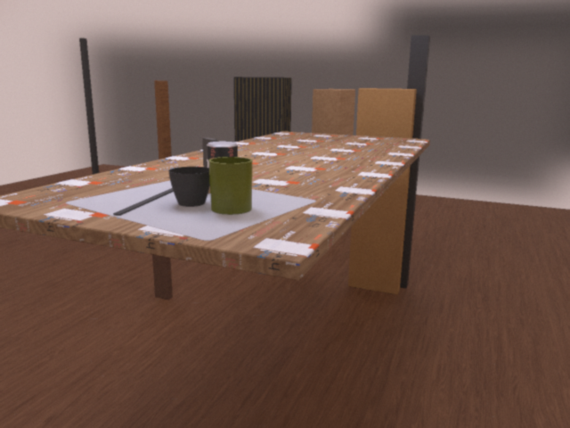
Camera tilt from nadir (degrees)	74
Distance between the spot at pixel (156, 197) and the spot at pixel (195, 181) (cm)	13.6
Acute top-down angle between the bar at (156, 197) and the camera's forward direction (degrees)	14
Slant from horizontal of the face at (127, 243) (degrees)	90
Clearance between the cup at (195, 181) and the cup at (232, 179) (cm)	1.2
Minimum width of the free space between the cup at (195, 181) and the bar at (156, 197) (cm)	5.6
